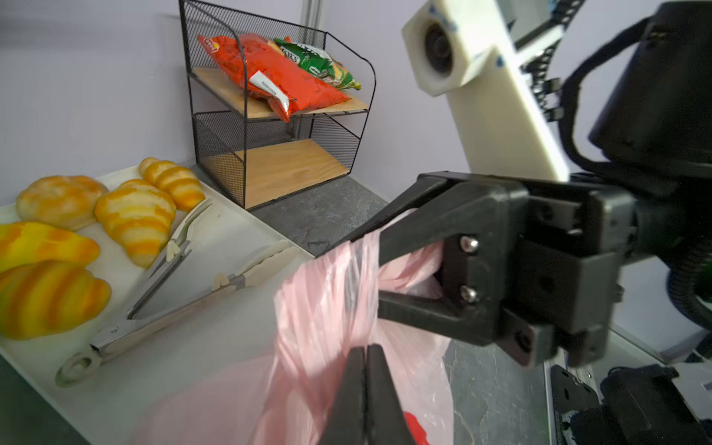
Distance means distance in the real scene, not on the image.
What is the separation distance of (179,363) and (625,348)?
77.2cm

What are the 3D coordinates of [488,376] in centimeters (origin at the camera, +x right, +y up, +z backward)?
(18.8, -21.6, -36.7)

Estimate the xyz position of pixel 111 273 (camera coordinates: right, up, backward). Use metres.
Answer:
(-0.299, -0.061, -0.299)

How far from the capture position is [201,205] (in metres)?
0.376

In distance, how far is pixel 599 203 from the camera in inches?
3.21

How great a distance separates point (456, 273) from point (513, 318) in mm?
26

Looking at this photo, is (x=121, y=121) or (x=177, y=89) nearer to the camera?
(x=121, y=121)

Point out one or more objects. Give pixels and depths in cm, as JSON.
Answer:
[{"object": "white tray", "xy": [173, 347], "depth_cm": 26.7}, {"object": "twisted handle", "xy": [327, 293], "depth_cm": 9.3}]

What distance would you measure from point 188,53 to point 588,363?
0.533m

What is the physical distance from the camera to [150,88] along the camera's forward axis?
40.2 centimetres

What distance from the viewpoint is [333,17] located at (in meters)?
0.567

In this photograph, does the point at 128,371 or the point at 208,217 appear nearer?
the point at 128,371

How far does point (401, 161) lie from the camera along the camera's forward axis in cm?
60.8

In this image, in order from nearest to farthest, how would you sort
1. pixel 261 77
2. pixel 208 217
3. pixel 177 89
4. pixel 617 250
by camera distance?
pixel 617 250, pixel 261 77, pixel 208 217, pixel 177 89

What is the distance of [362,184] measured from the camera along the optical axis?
66.7cm

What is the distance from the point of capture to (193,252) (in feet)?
1.141

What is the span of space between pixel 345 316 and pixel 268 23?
0.535m

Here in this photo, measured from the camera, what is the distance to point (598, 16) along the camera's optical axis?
1.261 ft
